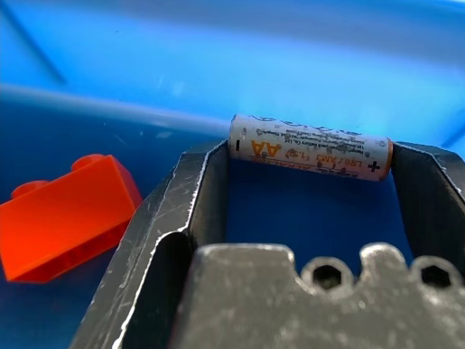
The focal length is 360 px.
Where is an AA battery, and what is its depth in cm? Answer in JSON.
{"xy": [310, 158], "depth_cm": 10.0}
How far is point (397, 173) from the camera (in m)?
0.101
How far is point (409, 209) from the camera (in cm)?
9.4
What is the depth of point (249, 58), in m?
0.089
